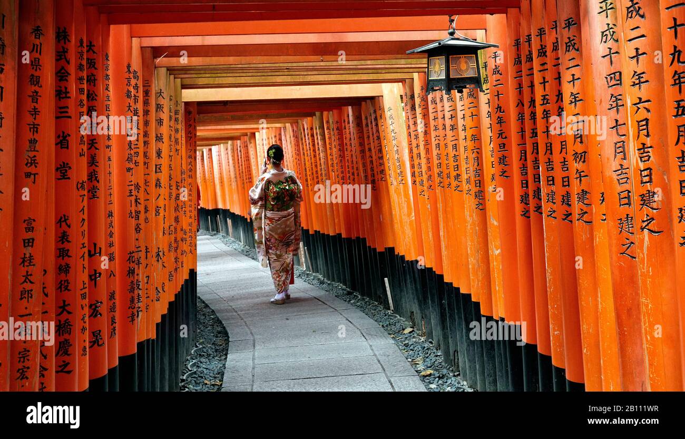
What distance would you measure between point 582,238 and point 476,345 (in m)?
2.22

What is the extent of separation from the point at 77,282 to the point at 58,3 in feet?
4.42

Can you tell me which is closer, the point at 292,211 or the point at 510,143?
the point at 510,143

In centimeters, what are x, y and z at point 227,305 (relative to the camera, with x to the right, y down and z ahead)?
(-176, 131, 931)

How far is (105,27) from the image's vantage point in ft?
11.9

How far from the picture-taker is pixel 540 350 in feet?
12.3

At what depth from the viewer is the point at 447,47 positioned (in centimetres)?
387

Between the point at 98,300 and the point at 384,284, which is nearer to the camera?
the point at 98,300

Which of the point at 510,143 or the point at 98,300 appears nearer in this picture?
the point at 98,300

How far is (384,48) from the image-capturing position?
17.8 feet

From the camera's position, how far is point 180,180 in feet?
23.3

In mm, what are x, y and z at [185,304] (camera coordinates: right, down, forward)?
(-1861, 1004, 7199)

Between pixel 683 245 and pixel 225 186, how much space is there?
774 inches

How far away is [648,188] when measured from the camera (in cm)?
234

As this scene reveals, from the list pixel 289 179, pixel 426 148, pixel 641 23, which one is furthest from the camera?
pixel 289 179

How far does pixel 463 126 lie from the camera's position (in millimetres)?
4875

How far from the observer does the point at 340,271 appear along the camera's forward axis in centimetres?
1104

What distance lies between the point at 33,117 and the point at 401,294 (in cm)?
614

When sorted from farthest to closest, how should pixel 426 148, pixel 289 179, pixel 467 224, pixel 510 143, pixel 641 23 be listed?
pixel 289 179 → pixel 426 148 → pixel 467 224 → pixel 510 143 → pixel 641 23

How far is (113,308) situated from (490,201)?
8.81ft

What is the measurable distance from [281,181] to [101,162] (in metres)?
5.14

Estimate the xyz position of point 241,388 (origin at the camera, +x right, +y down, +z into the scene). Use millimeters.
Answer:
(-888, 1483, 5352)

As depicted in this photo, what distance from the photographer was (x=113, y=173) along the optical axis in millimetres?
3807
